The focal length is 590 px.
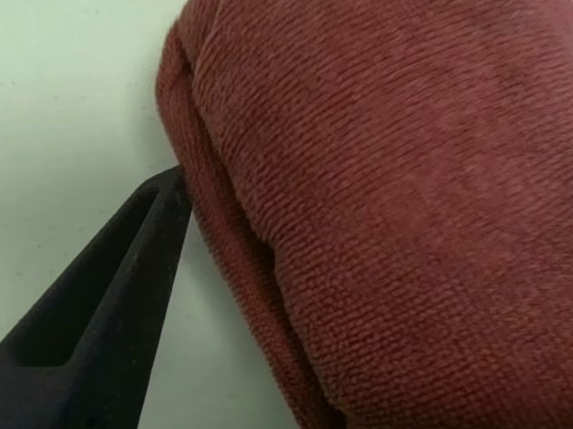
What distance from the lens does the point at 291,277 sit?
3.69 inches

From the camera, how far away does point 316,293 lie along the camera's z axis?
0.296 feet

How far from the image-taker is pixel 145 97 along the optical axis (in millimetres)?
154

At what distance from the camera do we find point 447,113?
0.088 m

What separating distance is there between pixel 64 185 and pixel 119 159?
0.57 inches

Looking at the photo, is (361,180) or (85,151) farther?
(85,151)

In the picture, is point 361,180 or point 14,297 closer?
point 361,180

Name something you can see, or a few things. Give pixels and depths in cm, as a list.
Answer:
- rolled dark brown terry towel (419,219): 8.5 cm

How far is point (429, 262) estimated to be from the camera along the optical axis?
0.273 feet

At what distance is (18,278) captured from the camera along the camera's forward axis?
0.145 metres

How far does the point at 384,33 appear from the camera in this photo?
9.1 centimetres

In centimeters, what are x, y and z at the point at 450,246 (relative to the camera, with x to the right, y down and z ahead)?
(2.4, 0.5, 8.3)

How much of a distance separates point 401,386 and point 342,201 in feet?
0.093

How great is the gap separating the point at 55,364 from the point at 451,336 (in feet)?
0.176

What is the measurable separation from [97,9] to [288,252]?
103 millimetres

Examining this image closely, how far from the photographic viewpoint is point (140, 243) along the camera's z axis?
9.9 centimetres

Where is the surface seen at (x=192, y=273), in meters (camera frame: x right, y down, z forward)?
(-0.021, 0.014, 0.142)

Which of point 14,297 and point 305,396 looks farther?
point 14,297
